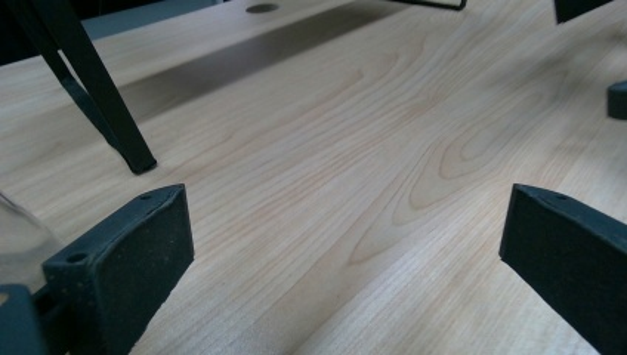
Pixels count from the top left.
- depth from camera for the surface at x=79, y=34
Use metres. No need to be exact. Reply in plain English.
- In camera coordinates, the surface at x=79, y=34 has a depth of 0.17 metres.
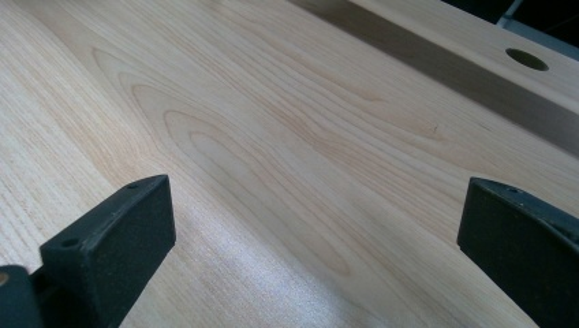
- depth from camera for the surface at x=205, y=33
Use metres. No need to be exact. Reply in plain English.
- In camera coordinates, the surface at x=205, y=33 has a depth of 0.33 metres.
